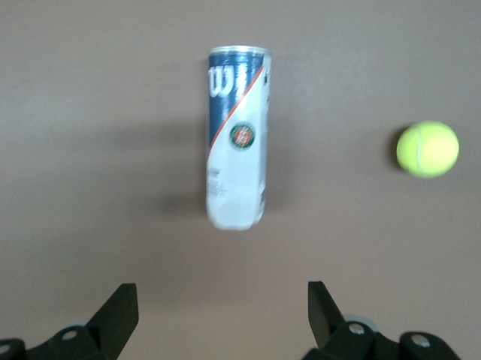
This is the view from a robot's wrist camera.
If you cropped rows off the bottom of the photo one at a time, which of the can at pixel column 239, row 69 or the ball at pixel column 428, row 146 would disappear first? the ball
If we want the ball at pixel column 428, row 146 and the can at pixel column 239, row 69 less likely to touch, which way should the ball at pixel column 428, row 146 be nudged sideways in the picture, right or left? right
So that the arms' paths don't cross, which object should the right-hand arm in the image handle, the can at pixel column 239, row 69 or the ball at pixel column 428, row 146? the ball
